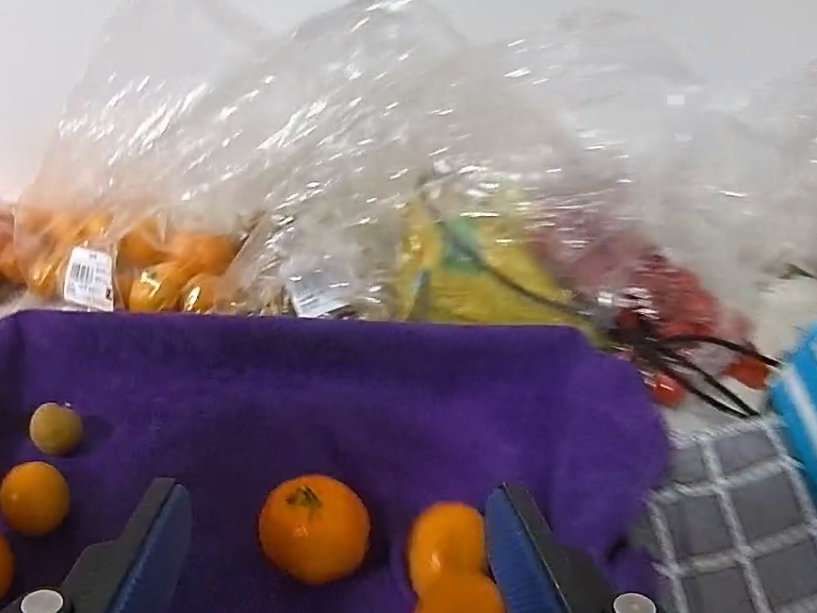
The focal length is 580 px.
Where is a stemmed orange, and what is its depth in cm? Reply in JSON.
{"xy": [314, 527], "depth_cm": 21.1}
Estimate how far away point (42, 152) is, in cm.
40.8
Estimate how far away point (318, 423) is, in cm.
28.9
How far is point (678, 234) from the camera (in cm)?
31.6
